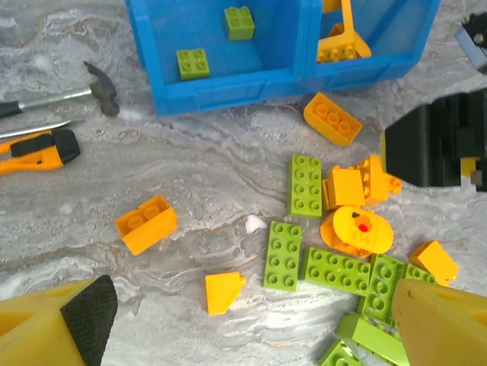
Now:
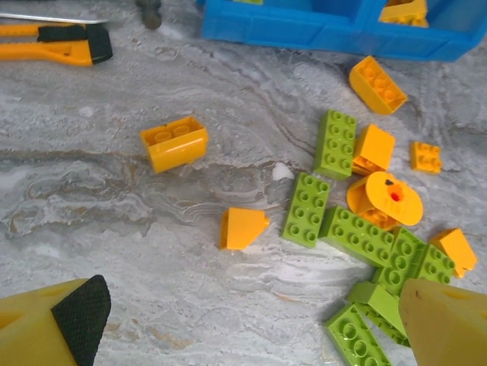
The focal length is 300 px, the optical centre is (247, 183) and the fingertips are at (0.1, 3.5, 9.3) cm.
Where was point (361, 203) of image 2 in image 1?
[334, 237]
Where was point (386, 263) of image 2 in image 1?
[366, 292]
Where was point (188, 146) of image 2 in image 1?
[159, 227]
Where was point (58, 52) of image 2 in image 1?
[31, 162]
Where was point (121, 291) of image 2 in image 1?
out of view
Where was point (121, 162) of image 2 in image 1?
[104, 249]
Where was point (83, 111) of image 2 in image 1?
[63, 210]
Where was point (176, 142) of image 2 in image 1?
[148, 226]
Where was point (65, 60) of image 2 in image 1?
[39, 167]
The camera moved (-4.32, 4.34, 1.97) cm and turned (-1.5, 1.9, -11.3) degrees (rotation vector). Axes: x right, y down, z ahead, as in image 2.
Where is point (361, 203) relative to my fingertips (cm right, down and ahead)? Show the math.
Same point in image 1: (334, 237)
Lens distortion: small
Corrected for the turn = (334, 237) rotated by (1.5, -1.9, 11.3) degrees = (312, 243)
Disparity in x = 312 − 361 = -49 px
Pixels from centre = 312 − 247 = 65 px
Depth = (focal length × move right − pixels from centre × move ahead) ÷ disparity = (300 × (-4.32) − 65 × 1.97) ÷ (-49) = (-1296 − 128.05) ÷ (-49) = -1424.05 ÷ (-49) = 29.1 cm
Right of the camera = (x − centre x) × depth ÷ focal length = (361 − 247) × 29.1 ÷ 300 = 11.1 cm
Down from the camera = (y − centre y) × depth ÷ focal length = (203 − 183) × 29.1 ÷ 300 = 1.9 cm
From the fingertips = (right, down, depth) − fingertips = (11.1, 1.9, 29.1) − (0.1, 3.5, 9.3) = (11.0, -1.6, 19.8) cm
Between the fingers? no
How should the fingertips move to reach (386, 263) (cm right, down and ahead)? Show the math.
Same point in image 1: (366, 292)
Lens distortion: small
Corrected for the turn = (366, 292) rotated by (1.5, -1.9, 11.3) degrees = (331, 302)
Disparity in x = 331 − 386 = -55 px
Pixels from centre = 331 − 247 = 84 px
Depth = (focal length × move right − pixels from centre × move ahead) ÷ disparity = (300 × (-4.32) − 84 × 1.97) ÷ (-55) = (-1296 − 165.48) ÷ (-55) = -1461.48 ÷ (-55) = 26.6 cm
Right of the camera = (x − centre x) × depth ÷ focal length = (386 − 247) × 26.6 ÷ 300 = 12.3 cm
Down from the camera = (y − centre y) × depth ÷ focal length = (263 − 183) × 26.6 ÷ 300 = 7.1 cm
From the fingertips = (right, down, depth) − fingertips = (12.3, 7.1, 26.6) − (0.1, 3.5, 9.3) = (12.2, 3.6, 17.3) cm
Between the fingers? no
